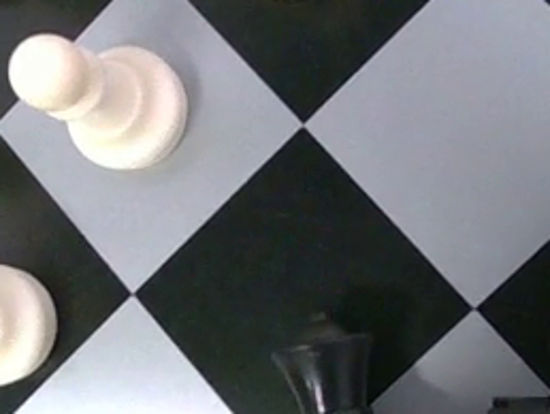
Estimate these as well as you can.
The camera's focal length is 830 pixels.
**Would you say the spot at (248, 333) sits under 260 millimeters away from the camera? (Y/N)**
Y

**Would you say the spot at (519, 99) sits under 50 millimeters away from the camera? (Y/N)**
N

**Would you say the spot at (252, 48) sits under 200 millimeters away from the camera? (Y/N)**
Y

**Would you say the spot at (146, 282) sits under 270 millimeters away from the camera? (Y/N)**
Y

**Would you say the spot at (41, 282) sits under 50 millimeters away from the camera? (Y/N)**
N

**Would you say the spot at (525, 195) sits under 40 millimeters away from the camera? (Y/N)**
N

